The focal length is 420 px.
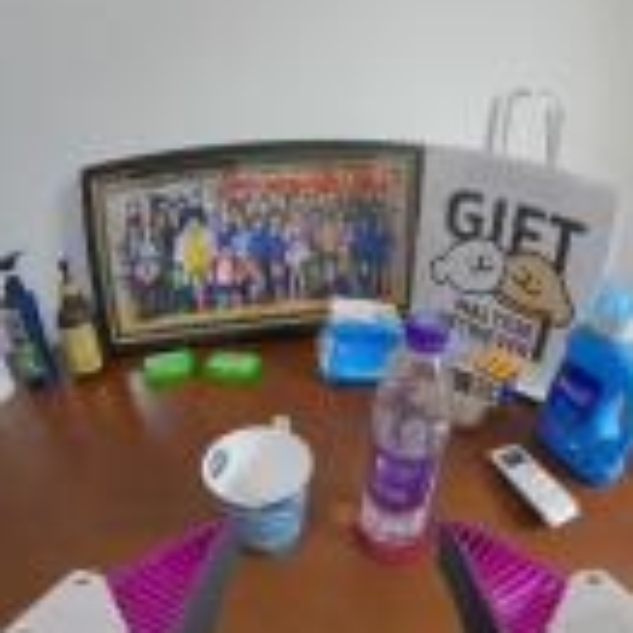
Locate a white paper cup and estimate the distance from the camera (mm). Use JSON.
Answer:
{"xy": [263, 485], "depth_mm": 394}

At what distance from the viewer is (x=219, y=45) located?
0.617 meters

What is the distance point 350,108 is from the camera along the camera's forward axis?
0.714 metres

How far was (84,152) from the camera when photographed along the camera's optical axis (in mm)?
640

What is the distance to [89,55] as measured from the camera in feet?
1.839

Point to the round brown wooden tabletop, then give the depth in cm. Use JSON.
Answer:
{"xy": [89, 504], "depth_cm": 40.7}

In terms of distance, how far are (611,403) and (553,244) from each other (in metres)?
0.223

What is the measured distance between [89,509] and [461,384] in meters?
0.561

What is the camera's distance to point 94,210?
63.0 cm

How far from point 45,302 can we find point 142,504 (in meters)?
0.534

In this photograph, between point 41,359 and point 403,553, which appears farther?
point 41,359

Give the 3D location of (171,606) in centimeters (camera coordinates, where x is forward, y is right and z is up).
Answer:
(8.5, -3.9, -7.3)

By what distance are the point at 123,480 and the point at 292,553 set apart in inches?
9.06

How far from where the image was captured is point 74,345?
61.4 centimetres

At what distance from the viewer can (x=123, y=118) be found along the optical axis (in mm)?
634

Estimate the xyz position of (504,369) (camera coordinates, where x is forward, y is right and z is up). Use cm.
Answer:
(56.4, 27.1, -7.2)

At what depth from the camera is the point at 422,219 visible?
2.112 ft

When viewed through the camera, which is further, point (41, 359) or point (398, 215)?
point (398, 215)

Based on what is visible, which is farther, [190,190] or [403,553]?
[190,190]
